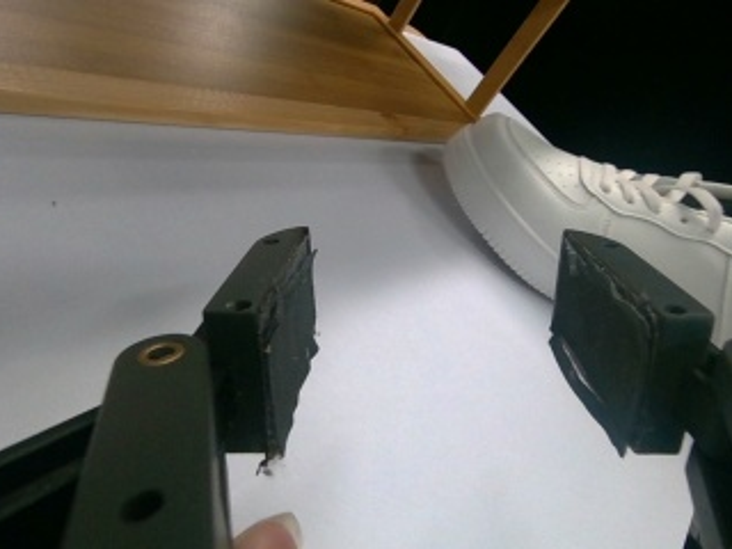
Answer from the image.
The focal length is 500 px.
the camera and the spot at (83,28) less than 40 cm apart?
Yes.

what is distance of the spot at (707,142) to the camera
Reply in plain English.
The distance between the lens and the spot at (707,142) is 103.7 cm.

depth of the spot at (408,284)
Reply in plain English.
The spot at (408,284) lies at roughly 25.9 cm from the camera.

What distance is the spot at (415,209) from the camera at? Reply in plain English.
From the viewpoint of this photo, the spot at (415,209) is 31.6 cm away.

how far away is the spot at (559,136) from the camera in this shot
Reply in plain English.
Seen from the camera, the spot at (559,136) lies at a depth of 126.0 cm.

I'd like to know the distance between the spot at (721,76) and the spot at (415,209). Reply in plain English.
The spot at (415,209) lies at a distance from the spot at (721,76) of about 107.9 cm.

